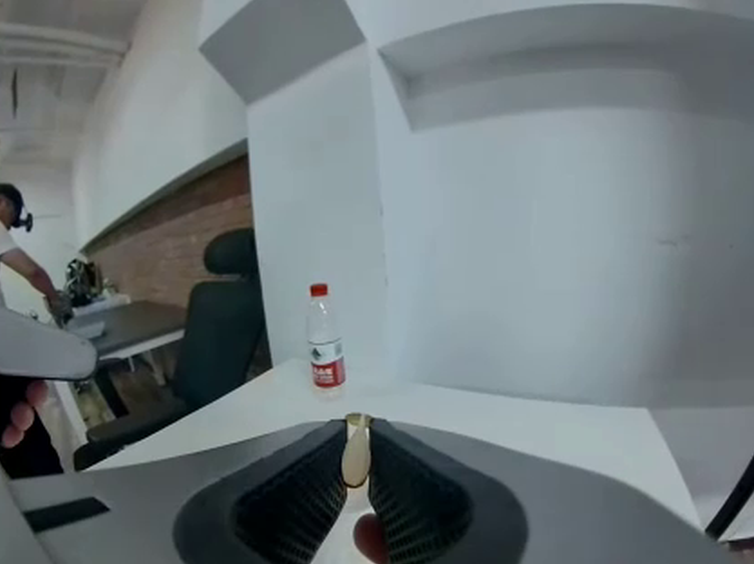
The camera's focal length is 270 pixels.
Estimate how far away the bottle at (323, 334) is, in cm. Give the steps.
Actual size ≈ 20.3 cm
Edge pixels: (318, 284), (331, 397)
Size in pixels = √((331 − 318)² + (397 − 284)²) = 114 px
Depth = focal length × actual size ÷ size in pixels = 270 × 20.3 ÷ 114 = 48.1 cm
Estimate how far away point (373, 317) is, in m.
0.554
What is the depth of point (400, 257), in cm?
57.0
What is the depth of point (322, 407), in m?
0.463
